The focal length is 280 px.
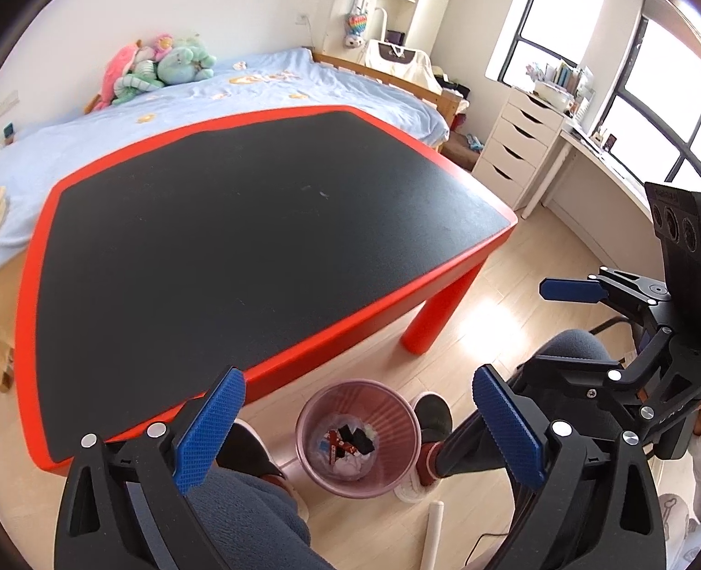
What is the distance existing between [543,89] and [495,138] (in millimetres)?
449

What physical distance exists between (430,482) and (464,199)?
544 mm

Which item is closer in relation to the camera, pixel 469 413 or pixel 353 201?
pixel 353 201

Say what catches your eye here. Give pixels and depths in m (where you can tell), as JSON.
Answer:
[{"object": "bed", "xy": [194, 100], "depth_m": 0.718}, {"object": "pink waste bin", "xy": [310, 428]}]

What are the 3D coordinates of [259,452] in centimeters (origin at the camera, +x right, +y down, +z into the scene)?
(-19.1, 34.3, 48.9)

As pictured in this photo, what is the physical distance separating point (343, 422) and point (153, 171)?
0.62m

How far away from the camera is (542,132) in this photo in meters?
1.05

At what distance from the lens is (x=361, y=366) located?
0.71 m

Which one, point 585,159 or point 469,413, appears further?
point 585,159

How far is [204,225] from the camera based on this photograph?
0.27m

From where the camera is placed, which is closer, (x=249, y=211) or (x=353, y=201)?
(x=249, y=211)

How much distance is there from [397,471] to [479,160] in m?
1.65

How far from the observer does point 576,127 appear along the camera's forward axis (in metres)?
1.05

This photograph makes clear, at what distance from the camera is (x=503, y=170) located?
135.9 cm

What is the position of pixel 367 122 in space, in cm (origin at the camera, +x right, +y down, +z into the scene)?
(3.6, -36.1, 55.3)

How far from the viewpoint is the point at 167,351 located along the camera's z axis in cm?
18.5

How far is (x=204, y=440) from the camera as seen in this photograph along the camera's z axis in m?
0.07

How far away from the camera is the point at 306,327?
0.22m
